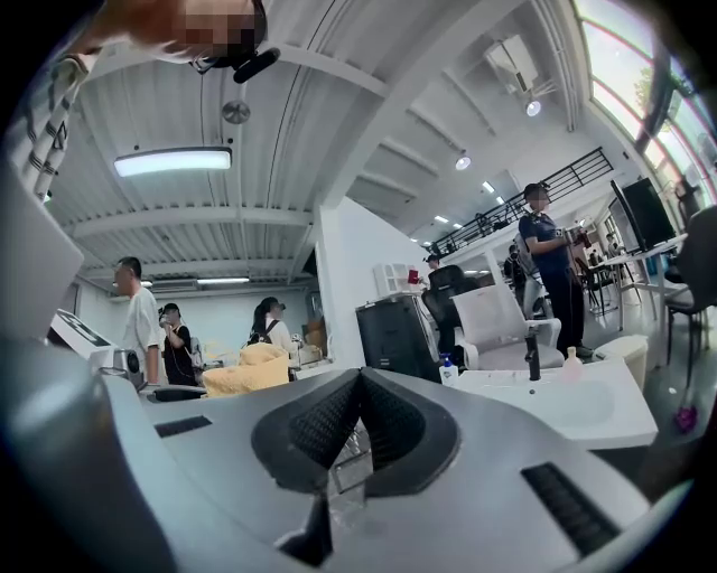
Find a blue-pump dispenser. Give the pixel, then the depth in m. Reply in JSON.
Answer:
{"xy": [449, 369], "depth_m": 0.599}

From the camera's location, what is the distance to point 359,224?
11.272ft

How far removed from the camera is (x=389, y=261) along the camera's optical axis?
3.550 meters

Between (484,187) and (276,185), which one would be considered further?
(484,187)

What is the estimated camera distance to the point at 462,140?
4.108 m

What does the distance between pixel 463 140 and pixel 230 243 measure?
23.818 feet

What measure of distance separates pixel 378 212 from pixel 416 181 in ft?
6.644

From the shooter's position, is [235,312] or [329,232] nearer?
[329,232]

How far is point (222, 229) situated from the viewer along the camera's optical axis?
86.50 inches

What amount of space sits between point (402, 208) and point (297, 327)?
6.405 metres

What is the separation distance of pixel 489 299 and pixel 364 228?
9.397ft

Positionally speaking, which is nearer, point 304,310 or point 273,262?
point 273,262

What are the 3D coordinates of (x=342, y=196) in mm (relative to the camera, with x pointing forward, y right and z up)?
(1906, -207, 1074)

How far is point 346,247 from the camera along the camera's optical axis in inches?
120.38

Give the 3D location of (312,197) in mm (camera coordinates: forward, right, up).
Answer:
(2133, -650, 1205)

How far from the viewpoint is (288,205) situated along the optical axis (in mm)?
2152

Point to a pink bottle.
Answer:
(571, 359)

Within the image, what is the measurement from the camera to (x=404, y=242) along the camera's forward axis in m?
4.058

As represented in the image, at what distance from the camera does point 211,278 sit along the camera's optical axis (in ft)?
10.333
